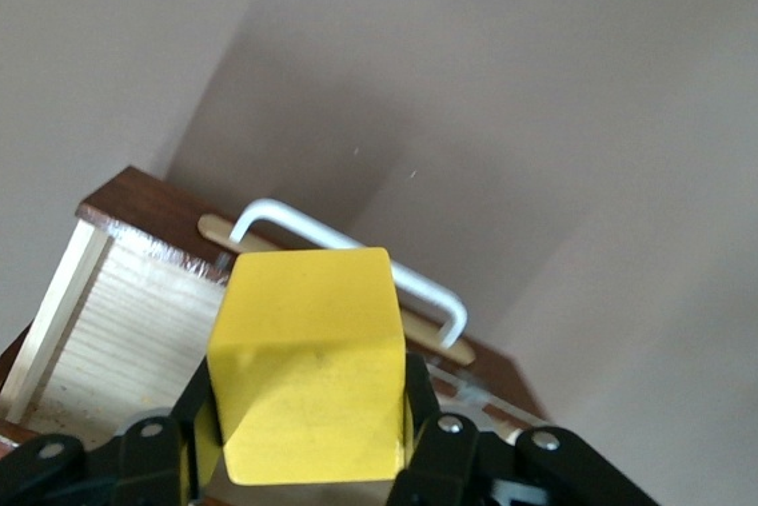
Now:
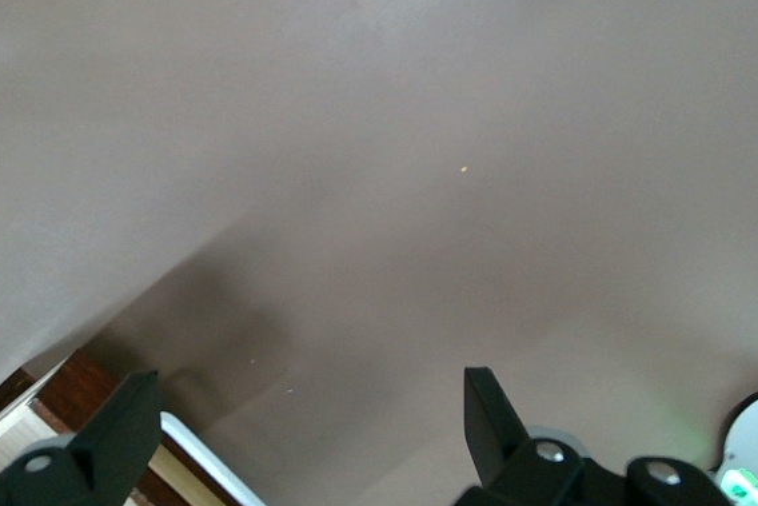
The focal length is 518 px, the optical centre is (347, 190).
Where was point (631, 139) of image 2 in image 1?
out of view
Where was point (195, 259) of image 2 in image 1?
[240, 43]
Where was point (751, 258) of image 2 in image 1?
out of view
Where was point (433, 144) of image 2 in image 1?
out of view
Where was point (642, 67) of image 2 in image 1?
out of view
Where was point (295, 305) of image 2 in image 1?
[384, 59]
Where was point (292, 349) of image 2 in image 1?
[400, 119]
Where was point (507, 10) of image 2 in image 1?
out of view
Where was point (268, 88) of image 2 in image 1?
out of view
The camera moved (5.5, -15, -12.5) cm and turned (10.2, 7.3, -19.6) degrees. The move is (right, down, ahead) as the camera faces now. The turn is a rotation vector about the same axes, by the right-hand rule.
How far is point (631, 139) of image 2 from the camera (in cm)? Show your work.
Match in image 1: out of view, so can't triangulate
Depth by eye ≈ 54.4 cm
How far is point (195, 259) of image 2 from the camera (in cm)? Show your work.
Match in image 1: (240, 43)
Lens distortion: small
With the camera's turn undone = (240, 43) rotated by (-10.2, -7.3, 19.6) degrees = (216, 97)
Shift in y = 97 - 259 = -162 px
Pixels from centre = 97 - 190 = -93 px
Depth = (focal length × move down - pixels from centre × move ahead) / shift = (518 × (-15) - (-93) × (-12.5)) / (-162) = (-7770 - 1162.5) / (-162) = -8932.5 / (-162) = 55.1 cm
